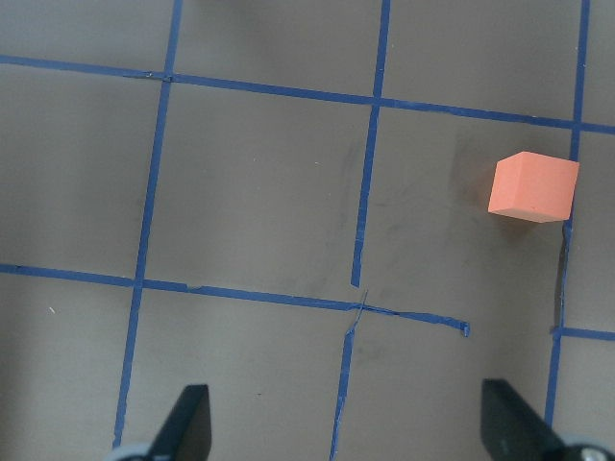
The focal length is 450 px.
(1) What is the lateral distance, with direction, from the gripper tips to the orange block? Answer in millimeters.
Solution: 212 millimetres right
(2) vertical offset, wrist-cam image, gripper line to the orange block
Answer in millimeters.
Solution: 70 millimetres up
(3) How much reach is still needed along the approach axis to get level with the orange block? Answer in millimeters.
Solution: 304 millimetres
